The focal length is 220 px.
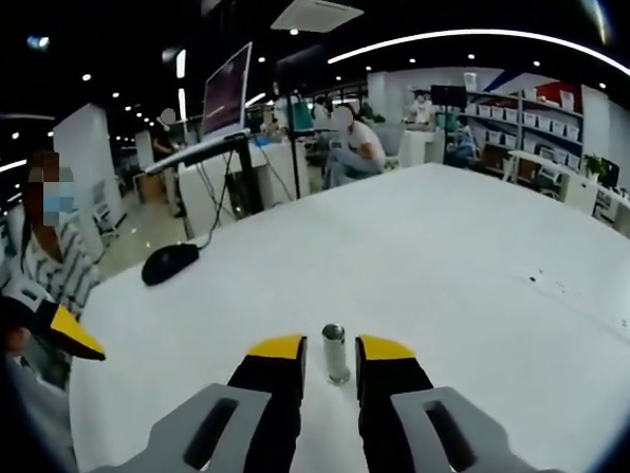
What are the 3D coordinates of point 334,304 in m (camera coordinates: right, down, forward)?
(0.020, 0.070, 0.223)

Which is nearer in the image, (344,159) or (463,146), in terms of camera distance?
(344,159)

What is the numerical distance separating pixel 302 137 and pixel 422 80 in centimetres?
479.1

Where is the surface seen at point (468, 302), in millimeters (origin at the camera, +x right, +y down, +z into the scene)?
(163, 70, 191)

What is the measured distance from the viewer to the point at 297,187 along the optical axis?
1899mm

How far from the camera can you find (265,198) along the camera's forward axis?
7.042 ft

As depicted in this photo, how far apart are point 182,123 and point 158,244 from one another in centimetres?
354.0

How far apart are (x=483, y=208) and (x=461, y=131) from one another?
13.482 feet

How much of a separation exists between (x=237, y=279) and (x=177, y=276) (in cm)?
11.2

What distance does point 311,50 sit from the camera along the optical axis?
4.379 ft

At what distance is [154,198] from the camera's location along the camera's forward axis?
148.78 inches

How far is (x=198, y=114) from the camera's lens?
4.21 m

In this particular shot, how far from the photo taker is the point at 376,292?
0.23m

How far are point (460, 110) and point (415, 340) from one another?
18.362 feet

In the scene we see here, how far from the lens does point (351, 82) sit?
4858 millimetres

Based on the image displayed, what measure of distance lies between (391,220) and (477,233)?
0.515ft

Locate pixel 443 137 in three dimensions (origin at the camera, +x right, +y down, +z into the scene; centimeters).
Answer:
(216.5, -170.7, 308.6)

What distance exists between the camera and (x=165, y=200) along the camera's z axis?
3.80m

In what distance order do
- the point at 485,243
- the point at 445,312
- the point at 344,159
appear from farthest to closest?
1. the point at 344,159
2. the point at 485,243
3. the point at 445,312

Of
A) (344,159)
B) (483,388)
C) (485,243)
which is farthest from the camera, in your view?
(344,159)

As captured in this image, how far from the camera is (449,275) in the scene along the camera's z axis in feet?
0.76

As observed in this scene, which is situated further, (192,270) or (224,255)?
(224,255)

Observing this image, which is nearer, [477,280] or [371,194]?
[477,280]
